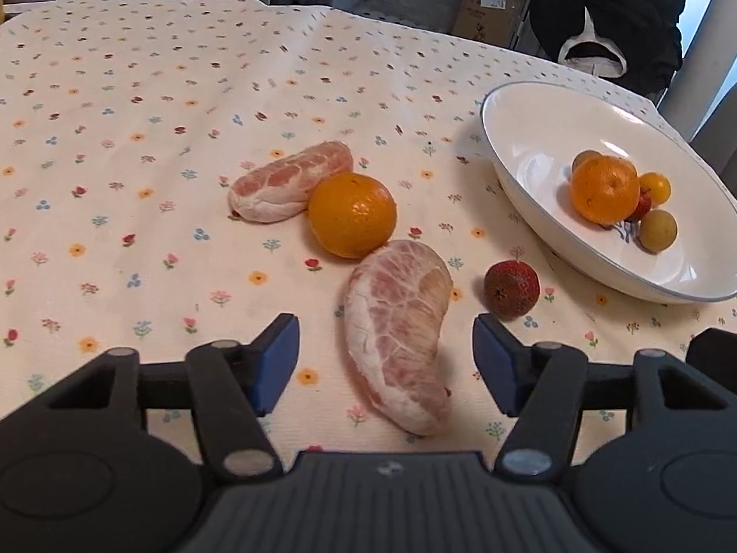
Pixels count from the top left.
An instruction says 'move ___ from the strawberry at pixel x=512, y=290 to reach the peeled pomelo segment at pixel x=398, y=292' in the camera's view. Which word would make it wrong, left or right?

right

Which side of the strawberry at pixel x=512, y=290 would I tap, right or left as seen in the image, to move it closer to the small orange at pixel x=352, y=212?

right

